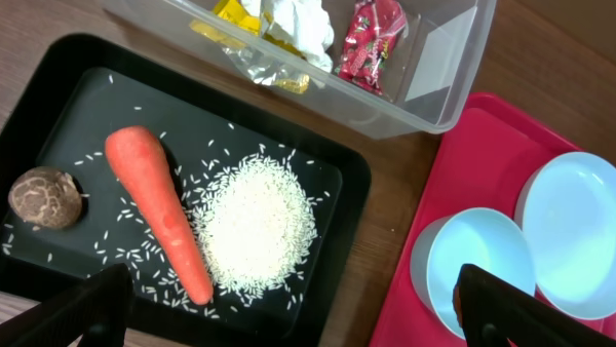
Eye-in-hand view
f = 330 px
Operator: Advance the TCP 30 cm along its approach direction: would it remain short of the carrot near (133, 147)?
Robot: Nope.
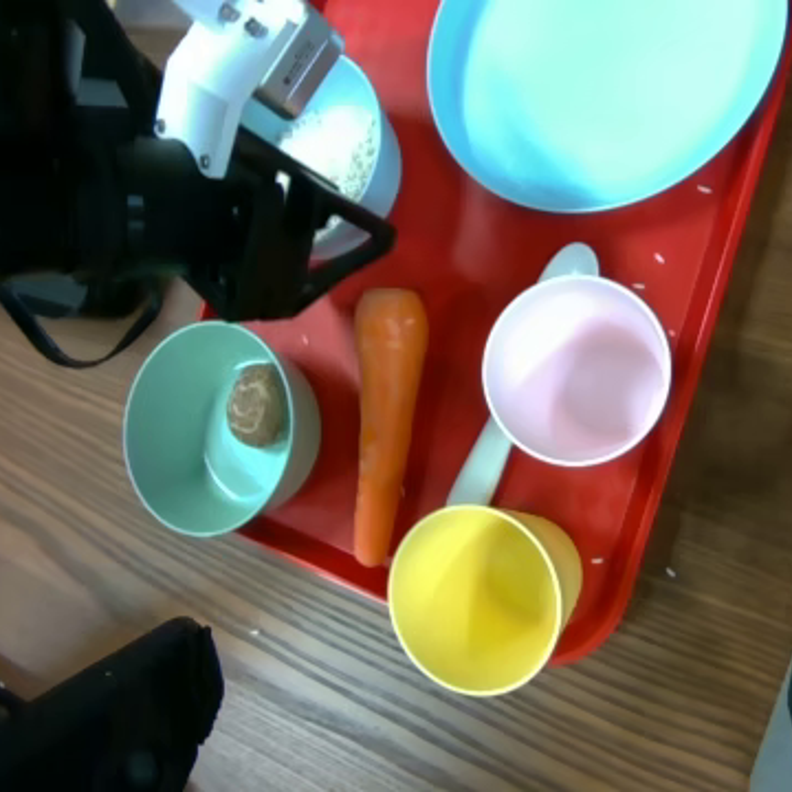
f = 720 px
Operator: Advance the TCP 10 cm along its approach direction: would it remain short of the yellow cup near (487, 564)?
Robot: Yep.
